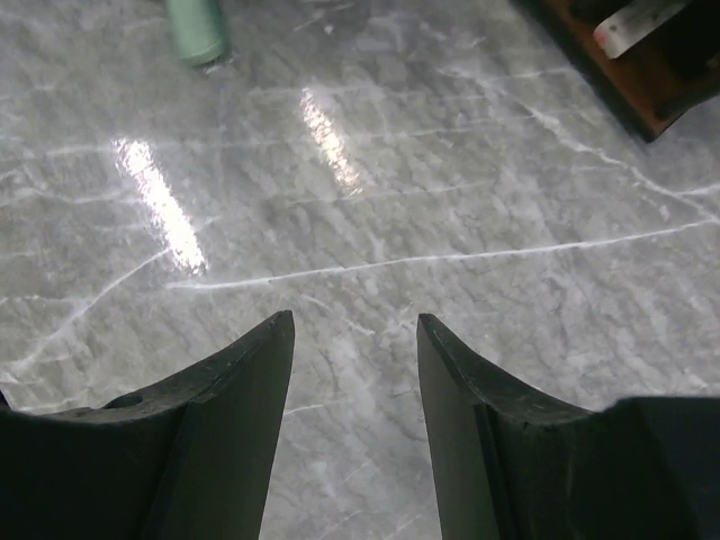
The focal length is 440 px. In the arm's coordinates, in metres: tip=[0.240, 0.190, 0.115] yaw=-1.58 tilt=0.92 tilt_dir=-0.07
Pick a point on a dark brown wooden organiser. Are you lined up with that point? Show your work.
Dark brown wooden organiser: at (638, 84)
Going straight down, the gripper lands at: (347, 308)
Error right in the image ≈ 0.166 m
Error up in the image ≈ 0.129 m
Image right, in the arm's axes = (cos(yaw), sin(yaw)) = (cos(-1.58), sin(-1.58)) = (-0.009, -1.000)
Image up, in the arm's axes = (-sin(yaw), cos(yaw)) = (1.000, -0.009)
Move = error right × image right + error up × image up = 0.166 × (-0.009, -1.000) + 0.129 × (1.000, -0.009) = (0.128, -0.167) m
New position = tip + move = (0.240, 0.190) + (0.128, -0.167) = (0.368, 0.023) m
Length of the move = √(0.128² + (-0.167)²) = 0.210 m
Lined up (within 0.02 m)? 0.210 ≥ 0.02, so no
